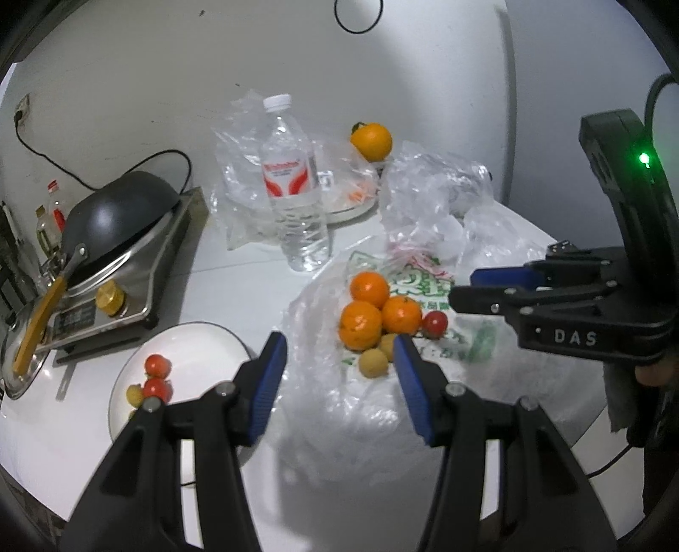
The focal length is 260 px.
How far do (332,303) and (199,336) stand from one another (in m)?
0.148

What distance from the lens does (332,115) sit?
0.551 metres

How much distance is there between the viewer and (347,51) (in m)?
0.456

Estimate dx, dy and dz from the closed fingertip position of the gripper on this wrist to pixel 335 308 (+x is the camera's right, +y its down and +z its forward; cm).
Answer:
(-0.2, 0.1, 14.4)

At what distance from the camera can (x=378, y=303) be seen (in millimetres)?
251

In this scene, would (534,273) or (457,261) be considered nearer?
(534,273)

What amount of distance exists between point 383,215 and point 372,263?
66 mm

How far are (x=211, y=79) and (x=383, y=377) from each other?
0.665 m

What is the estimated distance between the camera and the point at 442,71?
0.521m

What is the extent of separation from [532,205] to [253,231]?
65.1cm

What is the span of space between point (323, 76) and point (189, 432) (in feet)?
2.203

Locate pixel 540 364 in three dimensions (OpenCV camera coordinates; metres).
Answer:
(0.197, 0.088, 0.184)

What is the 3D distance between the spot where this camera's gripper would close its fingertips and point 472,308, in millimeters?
87

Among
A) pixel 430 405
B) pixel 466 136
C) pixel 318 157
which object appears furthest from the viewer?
pixel 466 136

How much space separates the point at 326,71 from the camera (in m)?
0.480

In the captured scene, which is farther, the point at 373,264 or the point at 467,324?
the point at 373,264

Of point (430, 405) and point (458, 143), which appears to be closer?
point (430, 405)

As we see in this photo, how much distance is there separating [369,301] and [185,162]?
22.45 inches

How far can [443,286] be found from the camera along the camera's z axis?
28.9 centimetres

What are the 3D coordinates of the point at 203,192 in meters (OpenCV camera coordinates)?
(-0.340, -0.209, 0.575)

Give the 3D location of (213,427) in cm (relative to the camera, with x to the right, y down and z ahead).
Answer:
(-3.5, 4.3, 5.8)

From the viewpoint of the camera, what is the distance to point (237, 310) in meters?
0.307

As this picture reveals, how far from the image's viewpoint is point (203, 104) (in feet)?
1.477

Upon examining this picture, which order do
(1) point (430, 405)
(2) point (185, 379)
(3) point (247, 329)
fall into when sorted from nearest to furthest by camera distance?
1. (1) point (430, 405)
2. (2) point (185, 379)
3. (3) point (247, 329)

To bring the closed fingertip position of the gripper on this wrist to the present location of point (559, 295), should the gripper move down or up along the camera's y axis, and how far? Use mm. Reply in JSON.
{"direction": "up", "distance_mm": 24}

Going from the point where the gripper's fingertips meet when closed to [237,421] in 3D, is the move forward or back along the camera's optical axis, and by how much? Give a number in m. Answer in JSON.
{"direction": "back", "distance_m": 0.067}

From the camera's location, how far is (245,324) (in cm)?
28.7
